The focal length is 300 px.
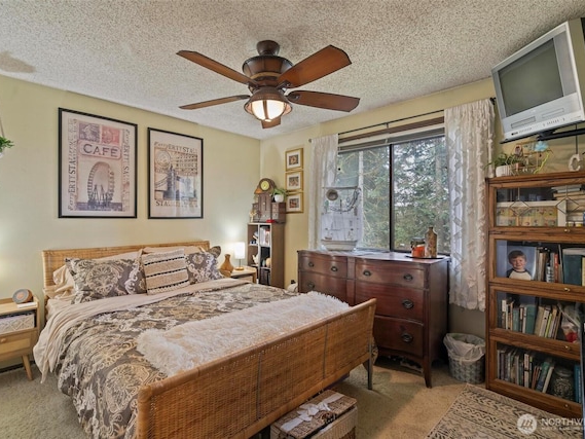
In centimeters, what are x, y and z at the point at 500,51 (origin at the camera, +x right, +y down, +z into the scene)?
(159, -128, 238)

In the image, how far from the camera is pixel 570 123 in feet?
6.70

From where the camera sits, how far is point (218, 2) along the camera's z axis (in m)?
1.78

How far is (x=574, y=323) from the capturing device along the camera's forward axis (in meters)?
2.22

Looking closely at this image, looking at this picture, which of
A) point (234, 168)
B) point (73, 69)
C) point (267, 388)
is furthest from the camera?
point (234, 168)

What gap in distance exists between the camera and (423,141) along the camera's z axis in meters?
3.34

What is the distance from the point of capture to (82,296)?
2.50 m

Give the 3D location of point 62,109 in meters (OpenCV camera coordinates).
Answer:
(-2.30, -1.10, 2.97)

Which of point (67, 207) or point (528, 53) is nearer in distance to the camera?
point (528, 53)

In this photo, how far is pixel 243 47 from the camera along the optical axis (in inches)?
88.8

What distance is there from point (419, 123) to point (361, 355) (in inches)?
94.0

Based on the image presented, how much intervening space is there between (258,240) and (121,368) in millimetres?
3067

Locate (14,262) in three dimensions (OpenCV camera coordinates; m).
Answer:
(-2.57, 0.40, 2.73)

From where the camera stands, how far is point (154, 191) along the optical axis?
3657 millimetres

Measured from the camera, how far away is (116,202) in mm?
3344

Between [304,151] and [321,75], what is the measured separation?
242cm

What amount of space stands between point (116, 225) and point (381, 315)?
9.73ft

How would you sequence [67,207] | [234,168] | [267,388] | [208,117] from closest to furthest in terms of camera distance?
[267,388]
[67,207]
[208,117]
[234,168]

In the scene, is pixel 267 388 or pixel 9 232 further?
pixel 9 232

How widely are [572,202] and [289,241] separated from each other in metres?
3.04

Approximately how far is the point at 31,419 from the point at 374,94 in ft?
12.8

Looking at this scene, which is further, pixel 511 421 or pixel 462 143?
pixel 462 143

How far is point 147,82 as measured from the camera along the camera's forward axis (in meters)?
2.82
